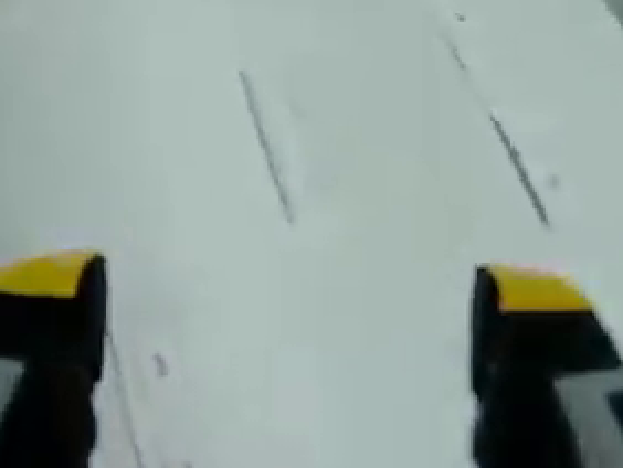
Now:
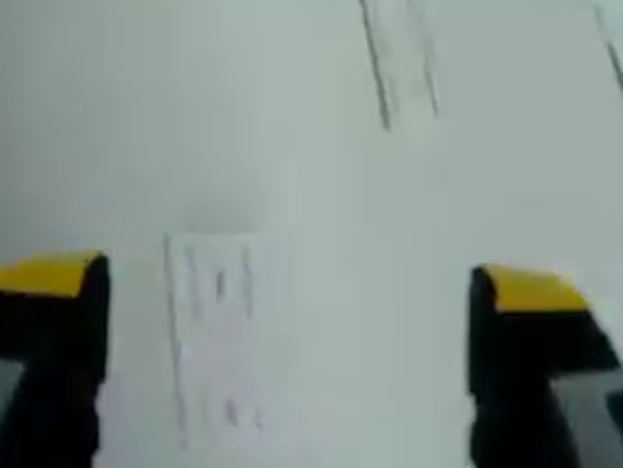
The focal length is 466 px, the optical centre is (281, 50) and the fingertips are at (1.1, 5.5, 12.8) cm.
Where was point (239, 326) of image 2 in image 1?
[181, 399]
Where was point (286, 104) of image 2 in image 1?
[194, 209]
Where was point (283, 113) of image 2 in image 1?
[193, 217]
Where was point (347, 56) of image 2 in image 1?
[245, 162]
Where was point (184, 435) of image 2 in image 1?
out of view
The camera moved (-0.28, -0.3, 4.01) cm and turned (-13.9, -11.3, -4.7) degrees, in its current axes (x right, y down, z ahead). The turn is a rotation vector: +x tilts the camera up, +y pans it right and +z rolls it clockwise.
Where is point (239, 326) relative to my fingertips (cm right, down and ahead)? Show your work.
Same point in image 1: (181, 399)
Lens distortion: too large to triangulate
Depth by eye ≈ 17.3 cm
Right of the camera ≈ -1.8 cm
Down from the camera ≈ 11.8 cm
Offset = (right, down, depth) − fingertips = (-1.8, 11.8, 17.3) − (1.1, 5.5, 12.8) = (-2.9, 6.3, 4.5) cm
Is that point where the fingertips would close? no
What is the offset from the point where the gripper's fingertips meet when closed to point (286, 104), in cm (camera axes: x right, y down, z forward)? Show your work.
Same point in image 1: (194, 209)
Lens distortion: too large to triangulate
Depth by eye ≈ 22.0 cm
Right of the camera = (x − centre x) × depth / focal length = (286 − 281) × 22.0 / 466 = 0.2 cm
Down from the camera = (y − centre y) × depth / focal length = (104 − 50) × 22.0 / 466 = 2.5 cm
Offset = (right, down, depth) − fingertips = (0.2, 2.5, 22.0) − (1.1, 5.5, 12.8) = (-0.9, -3.0, 9.2) cm
Is that point where the fingertips would close? no
